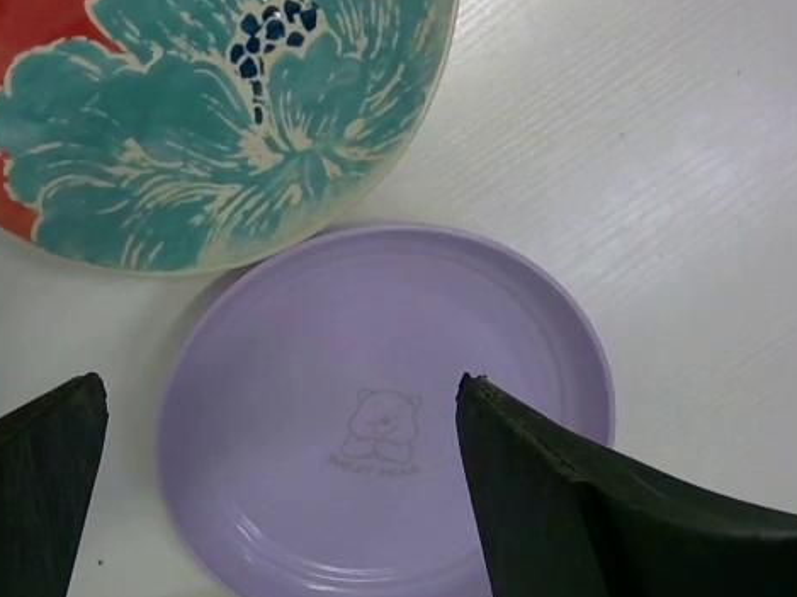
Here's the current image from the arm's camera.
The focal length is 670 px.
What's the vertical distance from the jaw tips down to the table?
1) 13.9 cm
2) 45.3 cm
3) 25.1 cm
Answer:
1)
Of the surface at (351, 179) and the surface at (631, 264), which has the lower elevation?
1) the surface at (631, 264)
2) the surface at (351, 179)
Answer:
1)
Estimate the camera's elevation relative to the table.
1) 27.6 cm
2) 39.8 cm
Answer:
1)
